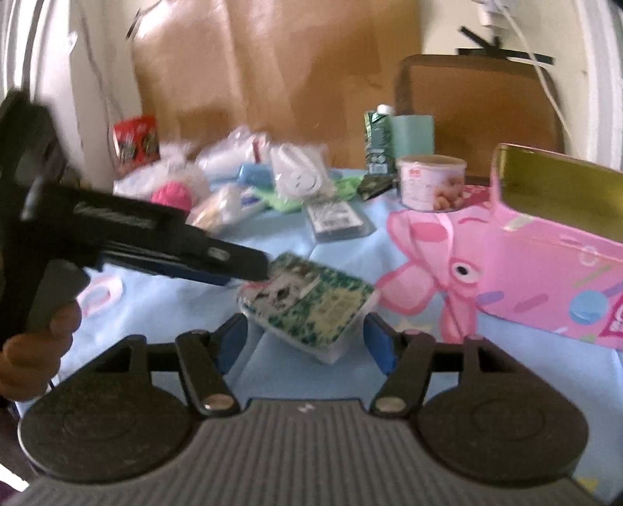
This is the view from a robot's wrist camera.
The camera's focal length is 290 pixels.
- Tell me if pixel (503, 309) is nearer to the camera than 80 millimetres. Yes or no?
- No.
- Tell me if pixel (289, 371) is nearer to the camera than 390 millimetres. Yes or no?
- Yes.
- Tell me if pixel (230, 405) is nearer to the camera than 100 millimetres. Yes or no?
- Yes.
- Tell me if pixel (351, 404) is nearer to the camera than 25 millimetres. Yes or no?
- No.
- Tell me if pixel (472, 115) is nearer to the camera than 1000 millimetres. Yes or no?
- Yes.
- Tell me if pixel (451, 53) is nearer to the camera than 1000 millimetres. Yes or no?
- Yes.
